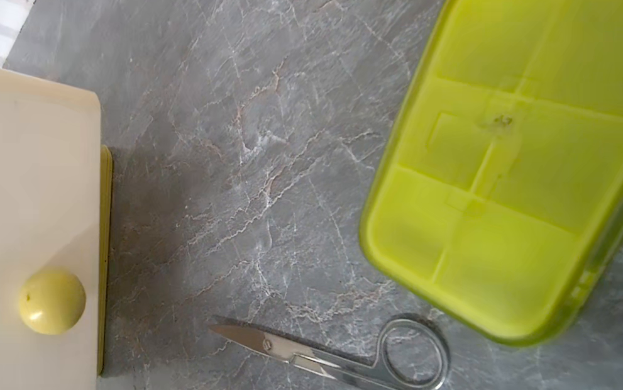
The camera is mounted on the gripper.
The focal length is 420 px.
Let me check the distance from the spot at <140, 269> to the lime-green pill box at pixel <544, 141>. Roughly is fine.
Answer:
0.27 m.
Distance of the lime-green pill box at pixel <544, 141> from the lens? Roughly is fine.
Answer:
0.13 m.
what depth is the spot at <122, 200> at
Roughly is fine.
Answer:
0.33 m.
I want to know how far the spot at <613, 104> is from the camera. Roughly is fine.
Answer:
0.12 m.
